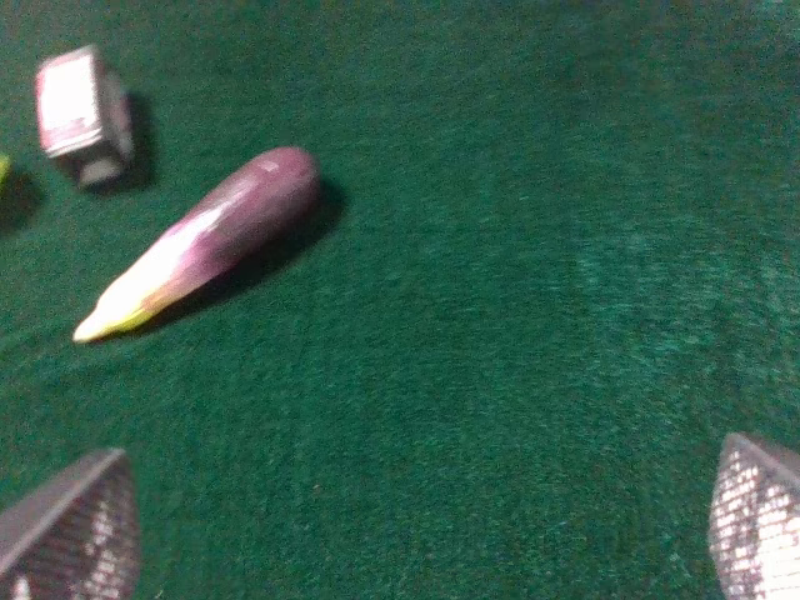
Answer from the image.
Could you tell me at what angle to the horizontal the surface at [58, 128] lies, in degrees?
Approx. 9 degrees
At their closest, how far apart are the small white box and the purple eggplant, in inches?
Approx. 3 inches
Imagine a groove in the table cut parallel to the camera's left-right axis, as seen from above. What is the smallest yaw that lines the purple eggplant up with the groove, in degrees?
Approx. 42 degrees
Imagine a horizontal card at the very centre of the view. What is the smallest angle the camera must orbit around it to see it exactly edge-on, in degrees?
Approx. 63 degrees
